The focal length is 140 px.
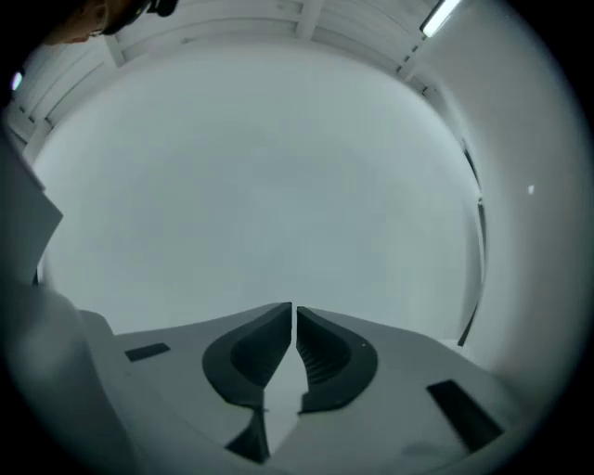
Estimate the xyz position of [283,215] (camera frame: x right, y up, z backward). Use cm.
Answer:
(-1.8, 3.7, -27.1)

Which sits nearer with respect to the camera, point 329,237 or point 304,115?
point 329,237

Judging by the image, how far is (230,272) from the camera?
0.765 feet

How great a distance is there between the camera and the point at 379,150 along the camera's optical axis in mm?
344

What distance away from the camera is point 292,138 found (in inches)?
12.39

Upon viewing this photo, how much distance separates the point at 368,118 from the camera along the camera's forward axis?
378 mm

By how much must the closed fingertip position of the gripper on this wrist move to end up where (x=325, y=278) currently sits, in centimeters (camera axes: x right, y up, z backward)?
(7.0, -3.3, -15.6)

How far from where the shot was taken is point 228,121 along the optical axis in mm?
292

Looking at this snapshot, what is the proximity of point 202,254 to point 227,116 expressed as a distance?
366 mm

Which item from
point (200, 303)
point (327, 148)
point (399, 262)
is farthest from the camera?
point (327, 148)

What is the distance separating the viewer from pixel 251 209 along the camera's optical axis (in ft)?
0.861

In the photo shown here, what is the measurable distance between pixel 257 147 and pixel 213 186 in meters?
0.137

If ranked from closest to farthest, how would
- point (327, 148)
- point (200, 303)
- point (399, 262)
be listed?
point (200, 303)
point (399, 262)
point (327, 148)

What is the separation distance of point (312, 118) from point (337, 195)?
0.264 m

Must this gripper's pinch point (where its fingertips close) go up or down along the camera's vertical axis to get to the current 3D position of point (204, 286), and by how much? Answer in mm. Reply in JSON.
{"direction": "down", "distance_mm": 39}

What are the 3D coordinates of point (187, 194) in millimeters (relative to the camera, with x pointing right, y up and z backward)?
(-215, 82, -239)

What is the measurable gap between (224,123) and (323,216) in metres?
0.350

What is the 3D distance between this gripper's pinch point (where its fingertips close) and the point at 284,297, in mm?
152

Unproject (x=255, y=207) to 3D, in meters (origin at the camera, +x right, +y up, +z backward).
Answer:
(-0.072, 0.053, -0.264)

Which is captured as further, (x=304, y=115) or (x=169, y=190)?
(x=304, y=115)

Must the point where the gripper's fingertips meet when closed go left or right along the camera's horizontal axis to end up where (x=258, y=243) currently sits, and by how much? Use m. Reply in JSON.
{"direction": "left", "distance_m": 0.056}

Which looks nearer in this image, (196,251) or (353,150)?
(196,251)

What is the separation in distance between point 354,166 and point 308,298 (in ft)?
1.046

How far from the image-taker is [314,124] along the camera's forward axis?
1.098 feet

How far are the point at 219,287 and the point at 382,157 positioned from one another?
51.8 centimetres

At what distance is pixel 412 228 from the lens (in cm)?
27.0

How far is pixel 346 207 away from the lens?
28.1 cm
